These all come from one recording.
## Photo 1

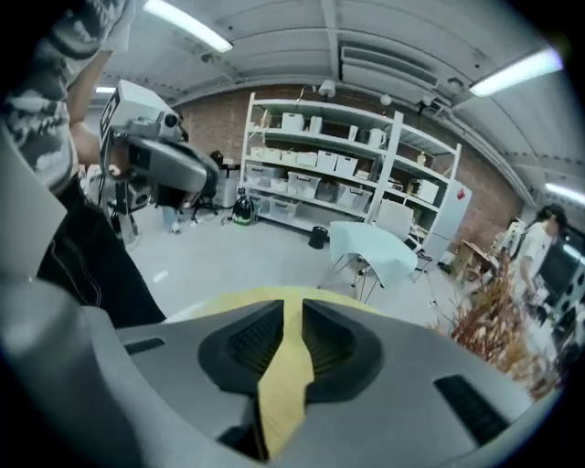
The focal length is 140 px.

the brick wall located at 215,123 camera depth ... 2323 mm
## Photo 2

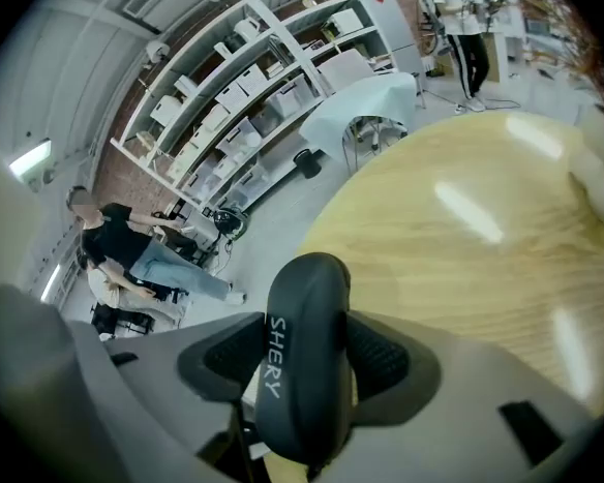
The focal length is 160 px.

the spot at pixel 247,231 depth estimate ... 1855 mm
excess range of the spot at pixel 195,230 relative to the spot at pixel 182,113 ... 1046 mm
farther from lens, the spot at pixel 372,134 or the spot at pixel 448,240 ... the spot at pixel 372,134
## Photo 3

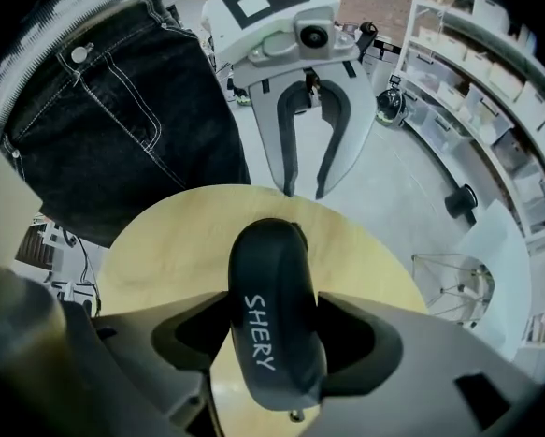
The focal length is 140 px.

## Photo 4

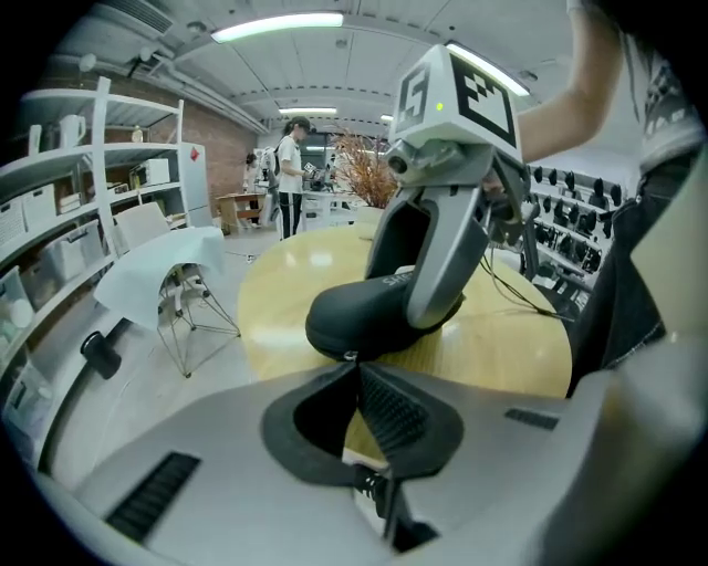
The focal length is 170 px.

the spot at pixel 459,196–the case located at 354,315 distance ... 112 mm
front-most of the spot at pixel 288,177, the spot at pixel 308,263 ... the spot at pixel 308,263
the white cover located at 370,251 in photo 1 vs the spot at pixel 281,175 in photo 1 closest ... the white cover located at 370,251 in photo 1
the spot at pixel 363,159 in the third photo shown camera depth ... 1030 mm
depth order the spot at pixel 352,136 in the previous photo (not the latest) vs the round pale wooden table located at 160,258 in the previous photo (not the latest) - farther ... the round pale wooden table located at 160,258 in the previous photo (not the latest)
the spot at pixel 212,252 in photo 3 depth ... 158 mm
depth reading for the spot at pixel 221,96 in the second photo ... 1010 mm
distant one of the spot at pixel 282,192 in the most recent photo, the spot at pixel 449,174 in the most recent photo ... the spot at pixel 282,192 in the most recent photo
